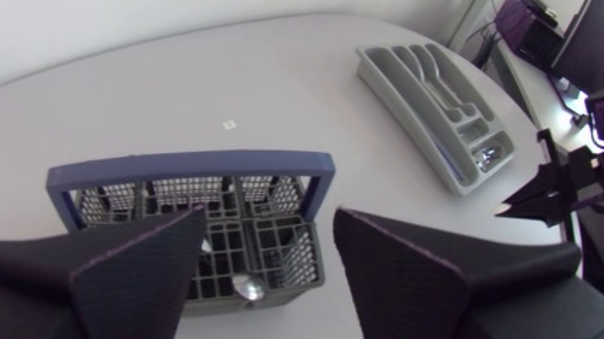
Please tell me the depth of the spot at <537, 102> as seen from the camera. Reply in plain English.
I'd say 36 inches.
Please tell me the depth of the spot at <139, 145> as seen from the camera. Reply in plain English.
I'd say 17 inches.
Please tell me the depth of the spot at <435, 0> as seen from the camera. Reply in plain English.
I'd say 42 inches.
Please tell me the depth of the spot at <118, 36> as seen from the camera. Reply in plain English.
I'd say 20 inches.
